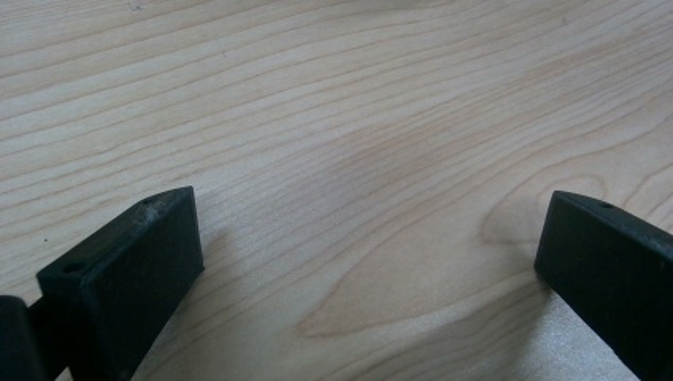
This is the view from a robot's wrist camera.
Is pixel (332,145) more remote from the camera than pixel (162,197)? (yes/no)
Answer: Yes
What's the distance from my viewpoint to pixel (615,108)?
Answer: 12.0 cm
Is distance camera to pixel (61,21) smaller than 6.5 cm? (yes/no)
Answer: No
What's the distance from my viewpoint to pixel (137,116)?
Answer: 11.7 cm
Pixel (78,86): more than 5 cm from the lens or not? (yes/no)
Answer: Yes
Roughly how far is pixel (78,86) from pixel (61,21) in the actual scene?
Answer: 3.7 cm
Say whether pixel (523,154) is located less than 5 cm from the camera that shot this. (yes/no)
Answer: No
